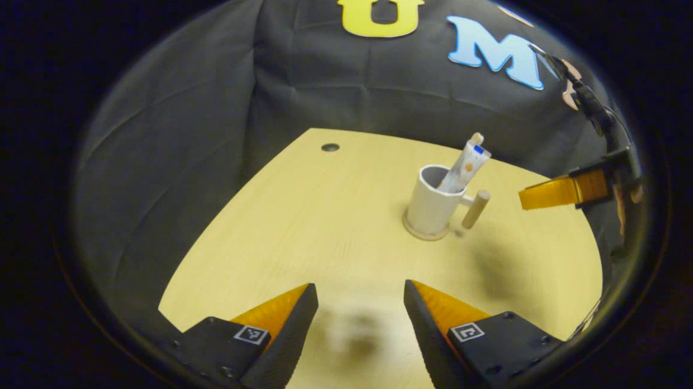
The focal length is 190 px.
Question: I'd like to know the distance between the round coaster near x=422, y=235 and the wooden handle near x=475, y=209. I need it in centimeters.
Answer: Approx. 11.8 cm.

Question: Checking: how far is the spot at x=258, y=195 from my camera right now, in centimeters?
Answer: Approx. 41.9 cm.

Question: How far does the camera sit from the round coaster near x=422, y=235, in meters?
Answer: Approx. 0.327 m.

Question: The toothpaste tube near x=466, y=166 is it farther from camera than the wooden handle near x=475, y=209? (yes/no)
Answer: No.

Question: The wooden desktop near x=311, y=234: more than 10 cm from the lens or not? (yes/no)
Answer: Yes.

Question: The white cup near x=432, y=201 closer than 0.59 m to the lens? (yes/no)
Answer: Yes.

